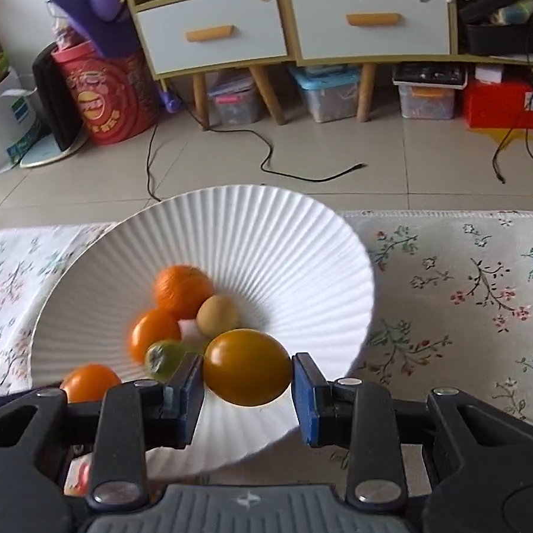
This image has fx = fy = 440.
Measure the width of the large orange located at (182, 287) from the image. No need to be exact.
approx. 33 mm
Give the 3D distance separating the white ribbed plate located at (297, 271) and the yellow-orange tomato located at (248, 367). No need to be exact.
approx. 142 mm
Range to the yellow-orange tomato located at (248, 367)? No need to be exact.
approx. 131 mm
